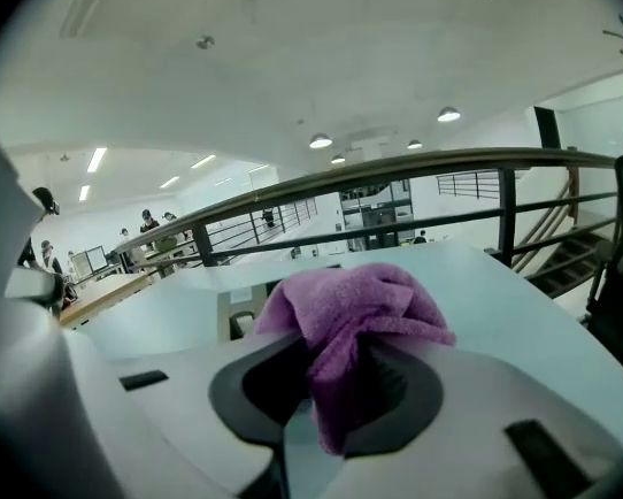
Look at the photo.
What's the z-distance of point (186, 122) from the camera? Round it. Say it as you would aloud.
Seven feet
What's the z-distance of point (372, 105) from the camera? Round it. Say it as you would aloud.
Eleven feet
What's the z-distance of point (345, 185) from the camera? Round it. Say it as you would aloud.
Two feet
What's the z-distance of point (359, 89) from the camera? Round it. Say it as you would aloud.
Nine feet
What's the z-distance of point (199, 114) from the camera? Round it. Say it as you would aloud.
Seven feet
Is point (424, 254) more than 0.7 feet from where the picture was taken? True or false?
True
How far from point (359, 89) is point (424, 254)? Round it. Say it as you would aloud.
Fourteen feet
